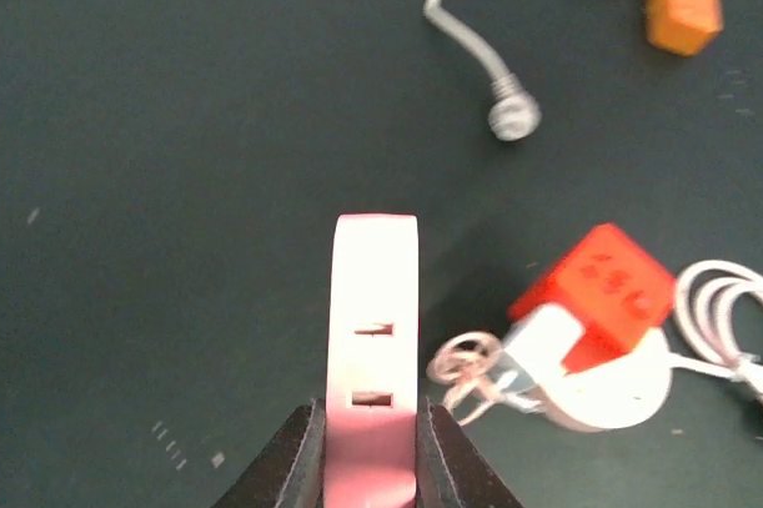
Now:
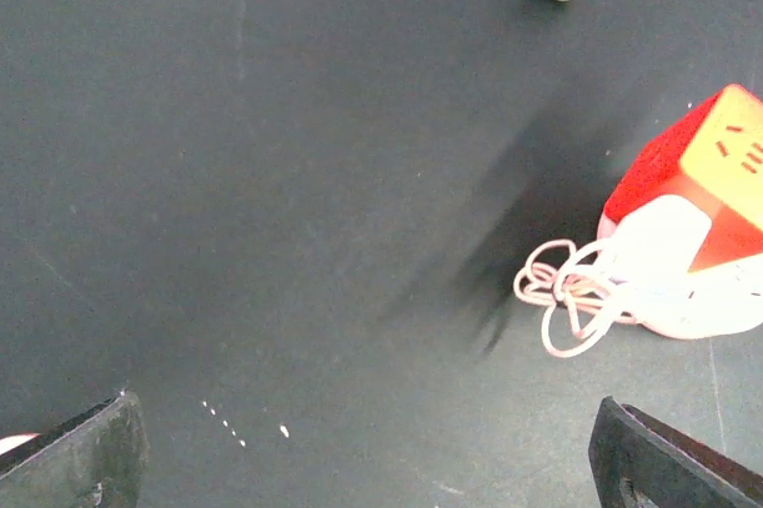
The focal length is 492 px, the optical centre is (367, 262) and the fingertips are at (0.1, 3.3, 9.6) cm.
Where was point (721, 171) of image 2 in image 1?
[589, 289]
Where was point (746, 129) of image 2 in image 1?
[613, 258]
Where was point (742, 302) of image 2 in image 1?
[625, 402]
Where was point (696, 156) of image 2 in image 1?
[570, 275]
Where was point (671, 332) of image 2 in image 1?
[567, 423]
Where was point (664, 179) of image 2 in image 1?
[548, 291]
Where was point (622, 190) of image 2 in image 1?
[527, 296]
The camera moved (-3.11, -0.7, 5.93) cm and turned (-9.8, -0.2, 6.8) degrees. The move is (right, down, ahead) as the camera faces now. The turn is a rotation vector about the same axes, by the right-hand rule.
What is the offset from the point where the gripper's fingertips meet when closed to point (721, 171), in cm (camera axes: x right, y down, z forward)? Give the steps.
Same point in image 1: (589, 289)
Lens distortion: small
Corrected for the turn = (589, 289) rotated by (9.8, 0.2, -6.8) degrees = (590, 178)
Disparity in x = 590 - 721 = -131 px
Pixels from centre = 590 - 367 = 223 px
Depth = (focal length · move right - pixels from centre · move ahead) / disparity = (492 · (-3.11) - 223 · 5.93) / (-131) = (-1530.12 - 1322.39) / (-131) = -2852.51 / (-131) = 21.8 cm
Right of the camera ≈ 15.9 cm
Down from the camera ≈ -4.1 cm
Offset = (right, down, depth) - fingertips = (15.9, -4.1, 21.8) - (0.1, 3.3, 9.6) = (15.8, -7.4, 12.2) cm
If I closed now, would that point be between the fingertips? no
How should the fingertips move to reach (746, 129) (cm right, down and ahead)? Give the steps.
Same point in image 1: (613, 258)
Lens distortion: small
Corrected for the turn = (613, 258) rotated by (9.8, 0.2, -6.8) degrees = (613, 143)
Disparity in x = 613 - 746 = -133 px
Pixels from centre = 613 - 367 = 246 px
Depth = (focal length · move right - pixels from centre · move ahead) / disparity = (492 · (-3.11) - 246 · 5.93) / (-133) = (-1530.12 - 1458.78) / (-133) = -2988.9 / (-133) = 22.5 cm
Right of the camera ≈ 17.6 cm
Down from the camera ≈ -6.2 cm
Offset = (right, down, depth) - fingertips = (17.6, -6.2, 22.5) - (0.1, 3.3, 9.6) = (17.5, -9.5, 12.9) cm
If I closed now, would that point be between the fingertips? no
